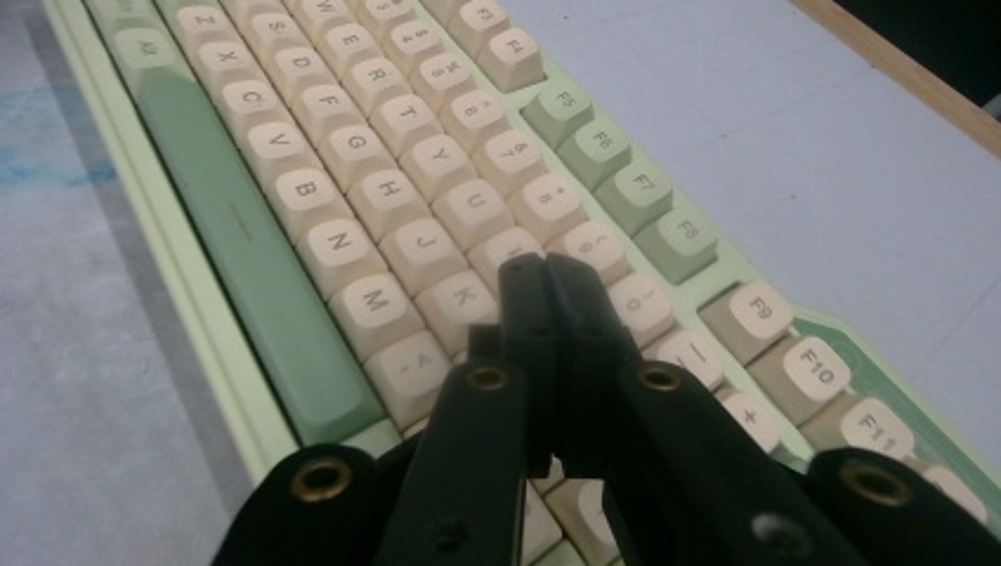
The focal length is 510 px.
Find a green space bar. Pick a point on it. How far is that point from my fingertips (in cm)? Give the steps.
Where the fingertips would meet: pixel (539, 322), depth ≈ 11.2 cm
Green space bar: pixel (331, 406), depth ≈ 10.7 cm
Forward = object depth - fingertip depth = 10.7 - 11.2 = -0.5 cm
Right of the fingertips ≈ -4.4 cm
Down from the fingertips ≈ 1.7 cm
Distance = √(forward² + right² + down²) = √((-0.5)² + (-4.4)² + 1.7²) = 4.7 cm
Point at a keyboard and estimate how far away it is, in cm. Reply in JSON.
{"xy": [362, 147], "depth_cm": 14.4}
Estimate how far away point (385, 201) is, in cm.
13.6
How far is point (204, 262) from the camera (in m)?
0.12
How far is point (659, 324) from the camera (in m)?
0.13
